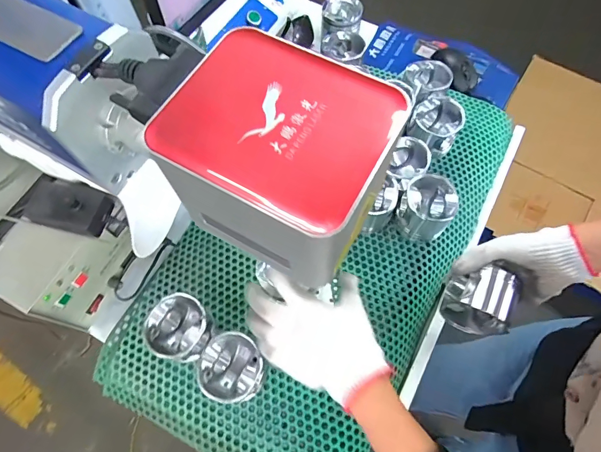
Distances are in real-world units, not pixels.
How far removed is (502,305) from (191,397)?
1.327 ft

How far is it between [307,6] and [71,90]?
2.336 feet

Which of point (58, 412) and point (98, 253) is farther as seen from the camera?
point (58, 412)

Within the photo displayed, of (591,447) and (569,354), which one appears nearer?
(591,447)

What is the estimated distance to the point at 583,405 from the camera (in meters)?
0.31

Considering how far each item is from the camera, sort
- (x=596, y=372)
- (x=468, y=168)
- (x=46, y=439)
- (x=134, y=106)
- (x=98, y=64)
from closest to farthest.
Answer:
(x=134, y=106) → (x=98, y=64) → (x=596, y=372) → (x=468, y=168) → (x=46, y=439)

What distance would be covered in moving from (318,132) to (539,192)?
4.405 feet

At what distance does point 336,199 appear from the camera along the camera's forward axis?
19.2 cm

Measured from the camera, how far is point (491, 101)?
727mm

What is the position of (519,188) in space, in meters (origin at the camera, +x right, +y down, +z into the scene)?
(0.742, -0.127, 1.300)

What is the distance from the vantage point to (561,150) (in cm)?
163.9

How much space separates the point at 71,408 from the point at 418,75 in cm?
130.7

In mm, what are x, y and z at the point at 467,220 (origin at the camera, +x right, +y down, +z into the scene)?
(279, -9, 643)

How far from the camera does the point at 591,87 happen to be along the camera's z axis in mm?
1456

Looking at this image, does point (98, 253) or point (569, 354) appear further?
point (98, 253)

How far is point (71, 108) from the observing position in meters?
0.25

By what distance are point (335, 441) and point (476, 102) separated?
62.7cm

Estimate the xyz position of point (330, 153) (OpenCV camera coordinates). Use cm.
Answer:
(1.6, -3.8, 20.3)

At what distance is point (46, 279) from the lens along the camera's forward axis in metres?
0.46

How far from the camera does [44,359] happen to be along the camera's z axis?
4.089ft

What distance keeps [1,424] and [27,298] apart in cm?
101.4

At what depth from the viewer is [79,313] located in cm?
54.4

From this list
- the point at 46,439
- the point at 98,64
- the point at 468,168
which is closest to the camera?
the point at 98,64
